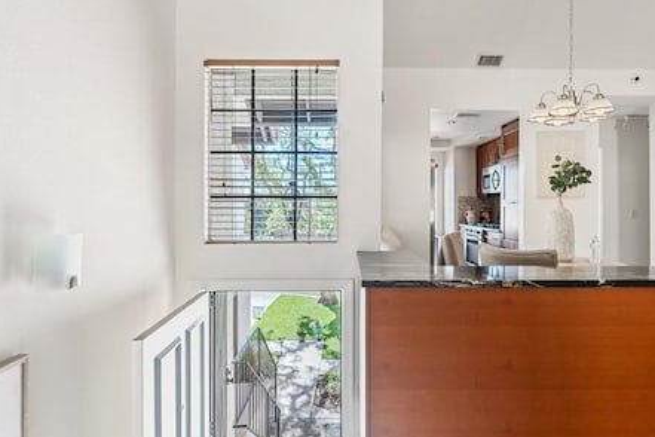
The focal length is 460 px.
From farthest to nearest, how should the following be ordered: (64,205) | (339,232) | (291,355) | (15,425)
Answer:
(291,355), (339,232), (64,205), (15,425)

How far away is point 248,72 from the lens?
295cm

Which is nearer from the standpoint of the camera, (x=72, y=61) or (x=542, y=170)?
(x=72, y=61)

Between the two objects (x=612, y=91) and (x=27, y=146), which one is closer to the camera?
(x=27, y=146)

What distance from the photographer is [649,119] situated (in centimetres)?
544

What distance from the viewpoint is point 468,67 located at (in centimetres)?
507

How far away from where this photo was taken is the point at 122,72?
83.3 inches

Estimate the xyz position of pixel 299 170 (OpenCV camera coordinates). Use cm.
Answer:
(-18, -31, 298)

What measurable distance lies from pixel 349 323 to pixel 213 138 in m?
1.46

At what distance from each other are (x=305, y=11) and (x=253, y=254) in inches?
60.8

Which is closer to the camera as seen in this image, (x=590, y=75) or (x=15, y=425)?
(x=15, y=425)

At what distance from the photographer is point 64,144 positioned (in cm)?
165

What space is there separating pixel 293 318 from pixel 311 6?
2.19 metres

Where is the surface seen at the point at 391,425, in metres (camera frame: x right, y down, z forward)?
(0.24, 0.76, 1.68)

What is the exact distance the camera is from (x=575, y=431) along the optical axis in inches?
64.7

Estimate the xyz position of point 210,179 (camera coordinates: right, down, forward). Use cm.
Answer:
(-75, -25, 299)

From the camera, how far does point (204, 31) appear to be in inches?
113

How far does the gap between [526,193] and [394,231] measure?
1.65 m

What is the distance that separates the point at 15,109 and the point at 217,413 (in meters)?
2.46

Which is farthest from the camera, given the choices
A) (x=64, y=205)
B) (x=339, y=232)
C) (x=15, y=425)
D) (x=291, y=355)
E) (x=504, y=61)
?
(x=504, y=61)

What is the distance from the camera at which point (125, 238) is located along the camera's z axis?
7.05 feet

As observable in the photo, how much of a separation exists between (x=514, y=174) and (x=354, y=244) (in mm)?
3708

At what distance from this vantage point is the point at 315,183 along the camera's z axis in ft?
9.65
